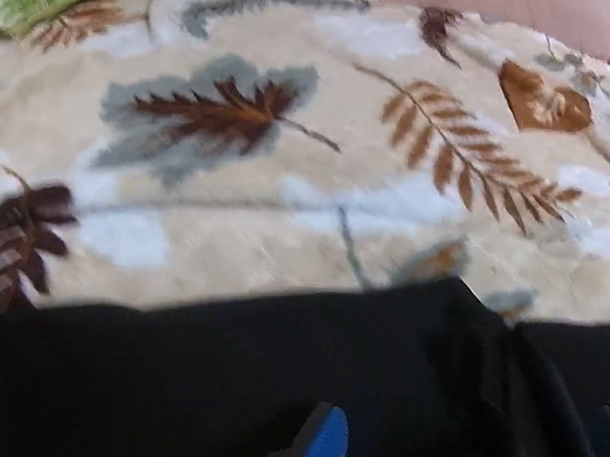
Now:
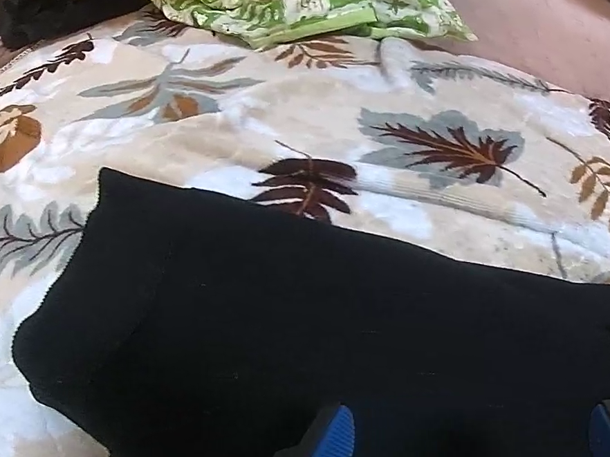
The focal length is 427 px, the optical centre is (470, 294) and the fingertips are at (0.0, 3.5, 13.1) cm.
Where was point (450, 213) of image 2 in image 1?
[194, 217]
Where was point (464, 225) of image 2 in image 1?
[210, 233]
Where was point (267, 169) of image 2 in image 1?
out of view
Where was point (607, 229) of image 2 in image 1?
[430, 179]
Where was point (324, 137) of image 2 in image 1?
[57, 145]
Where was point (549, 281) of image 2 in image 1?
[312, 300]
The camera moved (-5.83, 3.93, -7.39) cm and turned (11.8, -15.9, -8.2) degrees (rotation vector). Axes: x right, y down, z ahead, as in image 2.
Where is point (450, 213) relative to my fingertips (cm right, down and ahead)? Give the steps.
In image 1: (194, 217)
Lens distortion: too large to triangulate
Depth ≈ 26.7 cm
Right of the camera = (x - centre x) × depth / focal length = (450 - 470) × 26.7 / 427 = -1.3 cm
Down from the camera = (y - centre y) × depth / focal length = (213 - 294) × 26.7 / 427 = -5.1 cm
From the fingertips = (right, down, depth) - fingertips = (-1.3, -5.1, 26.7) - (0.0, 3.5, 13.1) = (-1.3, -8.6, 13.6) cm
If I closed now, would that point be between the fingertips? no
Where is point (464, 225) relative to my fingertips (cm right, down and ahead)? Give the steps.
In image 1: (210, 233)
Lens distortion: too large to triangulate
Depth ≈ 26.5 cm
Right of the camera = (x - centre x) × depth / focal length = (464 - 470) × 26.5 / 427 = -0.4 cm
Down from the camera = (y - centre y) × depth / focal length = (225 - 294) × 26.5 / 427 = -4.3 cm
From the fingertips = (right, down, depth) - fingertips = (-0.4, -4.3, 26.5) - (0.0, 3.5, 13.1) = (-0.4, -7.8, 13.4) cm
If I closed now, would that point be between the fingertips? no
